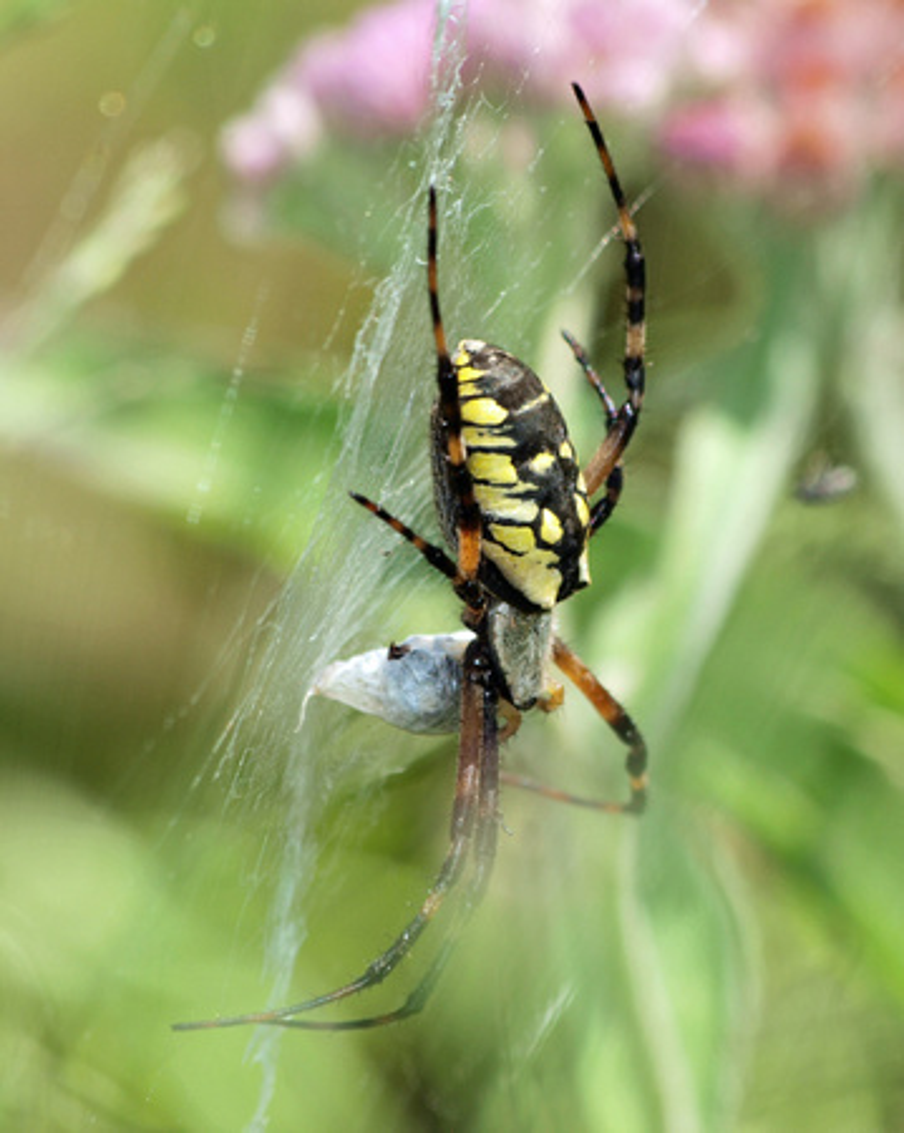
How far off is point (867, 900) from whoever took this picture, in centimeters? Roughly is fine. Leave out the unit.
21
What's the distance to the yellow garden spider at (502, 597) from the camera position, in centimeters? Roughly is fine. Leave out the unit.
16
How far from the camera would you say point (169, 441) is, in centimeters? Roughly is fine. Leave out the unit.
21
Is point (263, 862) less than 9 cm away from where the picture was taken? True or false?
False
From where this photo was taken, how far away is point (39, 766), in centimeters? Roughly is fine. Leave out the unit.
22
